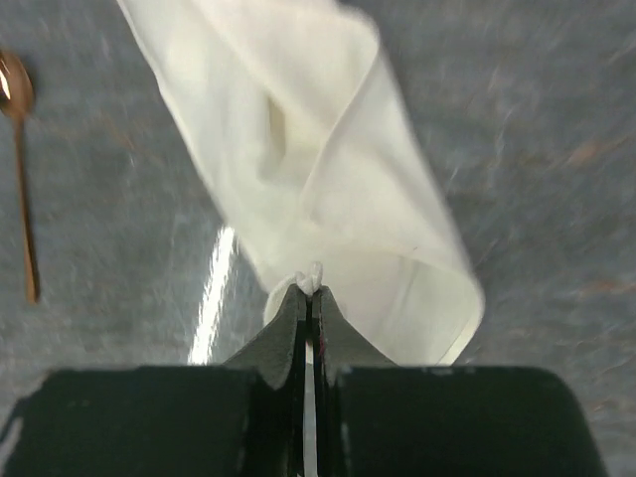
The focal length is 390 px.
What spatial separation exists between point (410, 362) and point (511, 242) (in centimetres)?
11.7

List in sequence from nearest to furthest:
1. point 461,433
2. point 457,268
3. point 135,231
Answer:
point 461,433
point 457,268
point 135,231

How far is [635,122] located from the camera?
0.929ft

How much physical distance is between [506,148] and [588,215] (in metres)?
0.08

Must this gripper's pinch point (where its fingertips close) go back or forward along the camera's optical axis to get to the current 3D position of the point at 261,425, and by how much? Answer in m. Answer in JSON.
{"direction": "back", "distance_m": 0.107}

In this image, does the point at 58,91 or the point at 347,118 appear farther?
the point at 58,91

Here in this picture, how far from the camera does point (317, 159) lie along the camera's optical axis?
29.7 centimetres

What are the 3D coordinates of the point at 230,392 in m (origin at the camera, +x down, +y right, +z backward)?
(0.013, -0.007, -0.033)

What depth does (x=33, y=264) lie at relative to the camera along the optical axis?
324 mm

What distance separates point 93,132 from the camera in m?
0.32

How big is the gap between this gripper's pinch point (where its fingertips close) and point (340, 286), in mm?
149

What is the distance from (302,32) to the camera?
299 millimetres

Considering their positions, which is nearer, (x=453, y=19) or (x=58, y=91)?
(x=453, y=19)

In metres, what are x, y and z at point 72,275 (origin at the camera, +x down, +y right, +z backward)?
(0.030, -0.203, -0.321)

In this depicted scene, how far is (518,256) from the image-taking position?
28.9cm

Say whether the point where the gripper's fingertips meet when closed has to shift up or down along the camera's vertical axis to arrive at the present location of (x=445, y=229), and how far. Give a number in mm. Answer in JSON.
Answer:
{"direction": "up", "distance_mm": 29}

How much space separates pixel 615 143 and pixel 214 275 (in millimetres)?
319

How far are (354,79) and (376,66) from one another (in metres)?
0.02

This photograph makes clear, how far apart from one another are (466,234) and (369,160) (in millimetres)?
92

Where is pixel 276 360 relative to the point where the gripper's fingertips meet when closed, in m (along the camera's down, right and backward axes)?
(0.004, -0.006, 0.070)

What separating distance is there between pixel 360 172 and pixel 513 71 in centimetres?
13.9

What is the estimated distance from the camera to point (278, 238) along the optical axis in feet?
1.00

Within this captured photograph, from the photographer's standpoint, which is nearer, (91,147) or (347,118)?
(347,118)

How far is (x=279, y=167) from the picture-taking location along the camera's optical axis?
0.997 ft

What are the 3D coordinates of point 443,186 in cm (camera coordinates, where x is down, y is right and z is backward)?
(-4.0, 9.7, -29.5)

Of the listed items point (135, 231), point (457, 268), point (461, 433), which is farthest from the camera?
point (135, 231)

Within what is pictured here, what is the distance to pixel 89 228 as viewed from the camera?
0.32 metres
